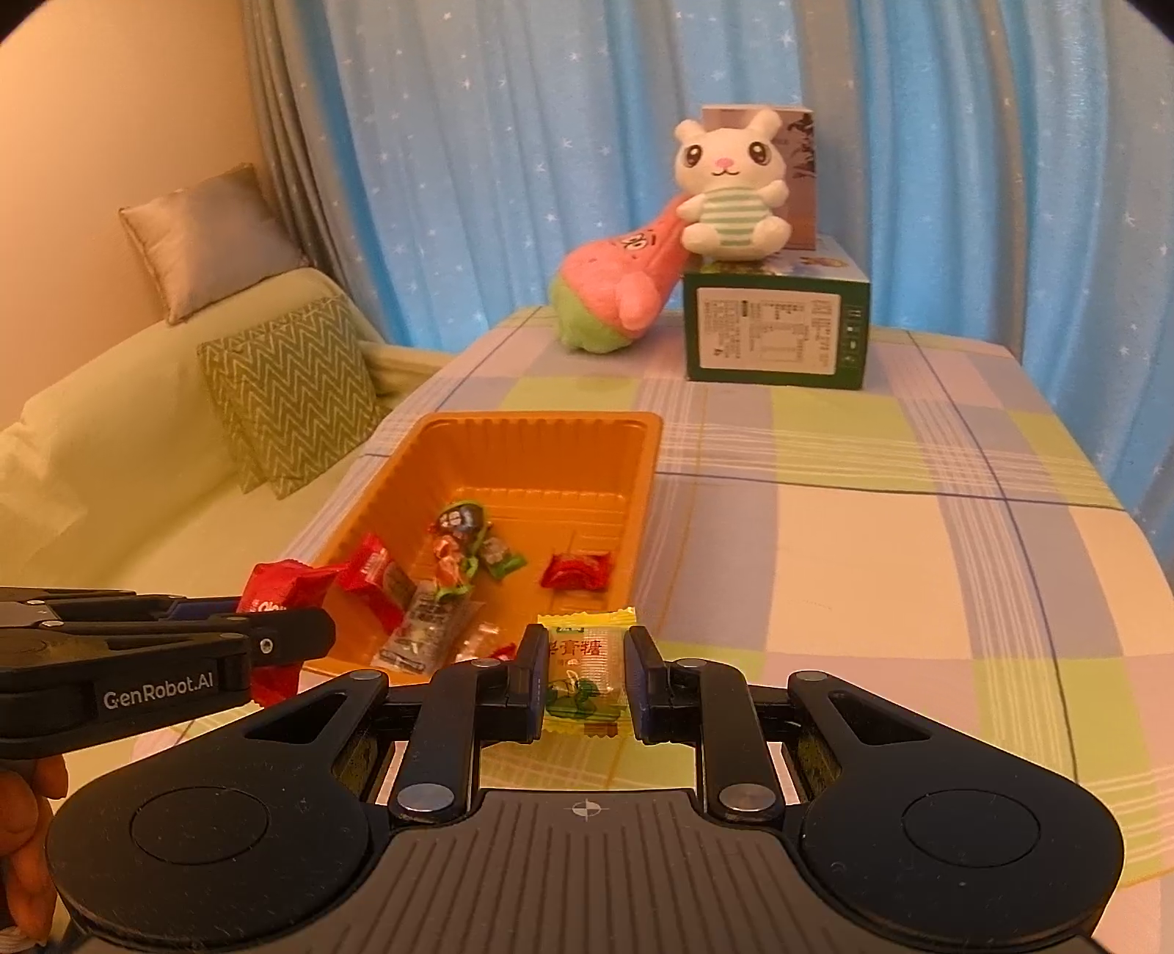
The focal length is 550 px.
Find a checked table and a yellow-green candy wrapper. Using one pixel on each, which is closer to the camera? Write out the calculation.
Checked table: pixel (881, 550), depth ≈ 37.5 cm
Yellow-green candy wrapper: pixel (587, 667), depth ≈ 13.7 cm
Depths: 13.7 < 37.5
Closer: yellow-green candy wrapper
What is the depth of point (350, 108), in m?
1.006
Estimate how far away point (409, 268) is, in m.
1.297
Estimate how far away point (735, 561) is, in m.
0.389
